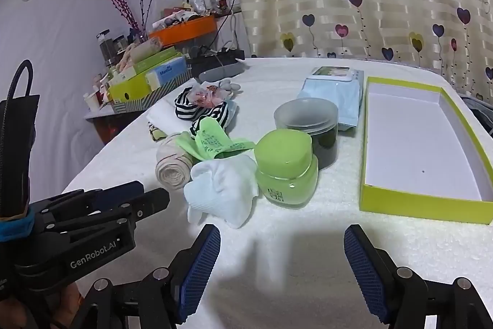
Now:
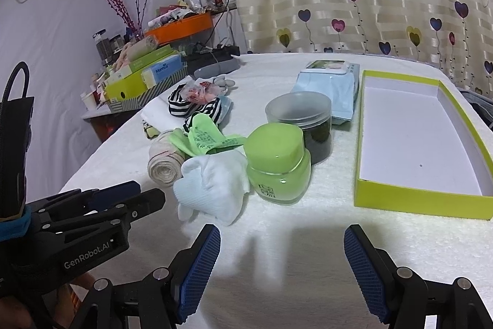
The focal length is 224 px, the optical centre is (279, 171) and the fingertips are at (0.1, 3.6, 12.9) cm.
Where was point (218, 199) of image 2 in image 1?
[228, 202]
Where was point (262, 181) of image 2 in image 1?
[271, 186]
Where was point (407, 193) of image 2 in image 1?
[410, 198]
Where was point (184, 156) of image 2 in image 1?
[192, 159]
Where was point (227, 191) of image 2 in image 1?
[237, 195]
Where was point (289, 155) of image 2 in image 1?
[298, 160]
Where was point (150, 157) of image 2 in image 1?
[157, 160]
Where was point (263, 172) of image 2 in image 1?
[272, 177]
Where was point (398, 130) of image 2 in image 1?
[401, 136]
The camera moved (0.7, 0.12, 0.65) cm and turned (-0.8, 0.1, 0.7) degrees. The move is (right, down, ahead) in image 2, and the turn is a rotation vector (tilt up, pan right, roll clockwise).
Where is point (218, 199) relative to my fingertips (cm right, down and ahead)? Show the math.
Match in image 1: (228, 202)
Lens distortion: small
With the camera's turn undone = (228, 202) rotated by (0.8, -0.1, -0.7) degrees = (228, 199)
Shift in x = 228 - 218 = 10 px
Pixels from centre = 228 - 279 = -51 px
Depth = (focal length * move right - pixels from centre * move ahead) / shift = (224 * 0.7 - (-51) * 0.65) / 10 = (156.8 - (-33.15)) / 10 = 189.95 / 10 = 19.0 cm
Right of the camera: about -5.4 cm
Down from the camera: about 2.5 cm
Offset = (right, down, depth) - fingertips = (-5.4, 2.5, 19.0) - (0.1, 3.6, 12.9) = (-5.5, -1.1, 6.1) cm
Between the fingers? no
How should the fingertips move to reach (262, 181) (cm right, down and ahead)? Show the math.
Match in image 1: (271, 186)
Lens distortion: small
With the camera's turn undone = (271, 186) rotated by (0.8, -0.1, -0.7) degrees = (271, 183)
Shift in x = 271 - 262 = 9 px, too small to triangulate
Estimated depth: about 18.9 cm
Right of the camera = (x - centre x) * depth / focal length = (262 - 279) * 18.9 / 224 = -1.4 cm
Down from the camera = (y - centre y) * depth / focal length = (181 - 171) * 18.9 / 224 = 0.8 cm
Offset = (right, down, depth) - fingertips = (-1.4, 0.8, 18.9) - (0.1, 3.6, 12.9) = (-1.5, -2.8, 6.0) cm
Between the fingers? no
